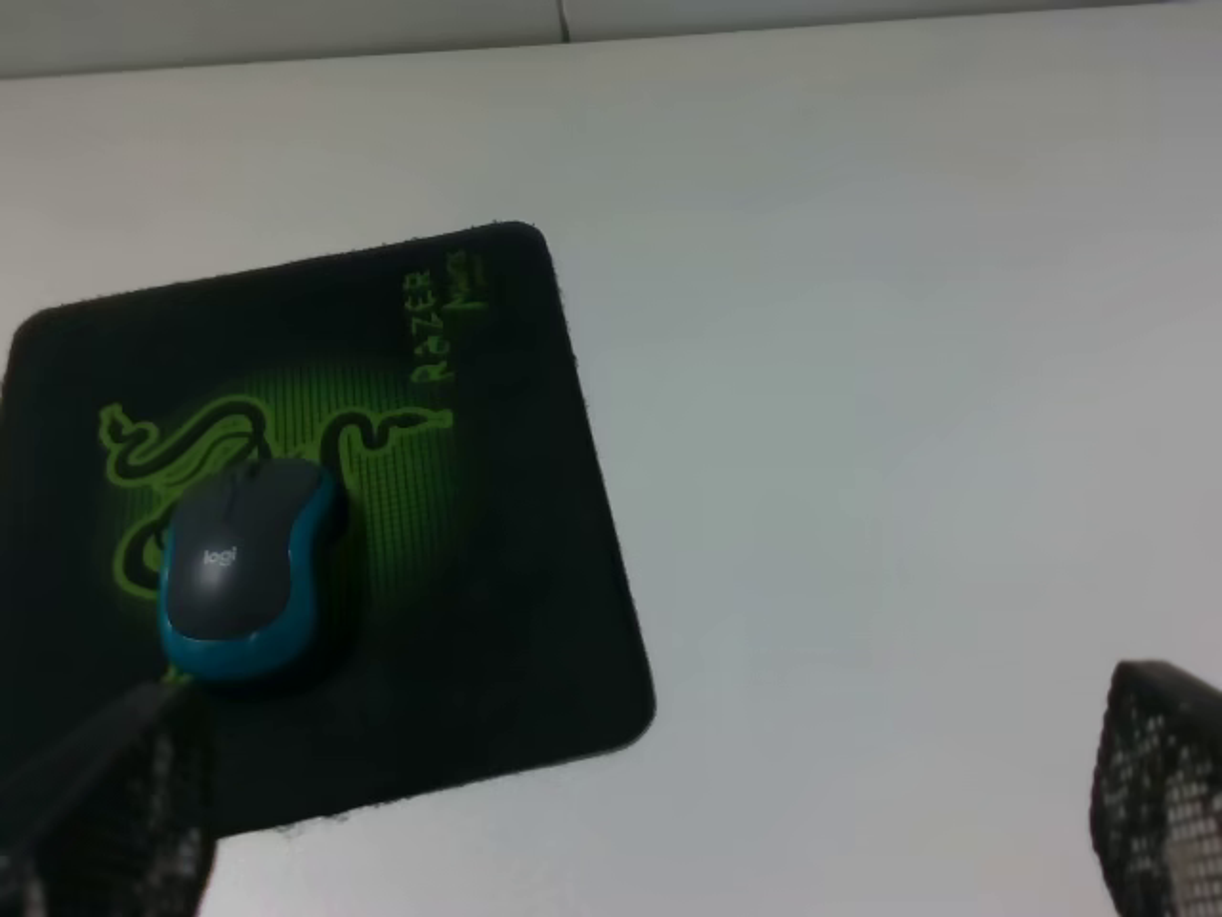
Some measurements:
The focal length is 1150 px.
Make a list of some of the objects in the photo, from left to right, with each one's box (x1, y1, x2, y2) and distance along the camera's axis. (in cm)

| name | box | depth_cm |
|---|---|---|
| black mouse pad | [0, 224, 653, 833] | 42.3 |
| blue computer mouse | [158, 458, 342, 682] | 39.1 |

